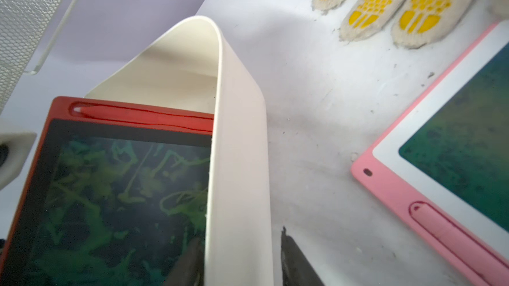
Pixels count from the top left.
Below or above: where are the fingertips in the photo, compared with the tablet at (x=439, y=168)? below
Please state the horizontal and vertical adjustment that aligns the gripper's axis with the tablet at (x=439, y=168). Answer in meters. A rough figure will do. 0.10 meters right, 0.03 meters up
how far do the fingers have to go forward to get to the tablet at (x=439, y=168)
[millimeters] 21 millimeters
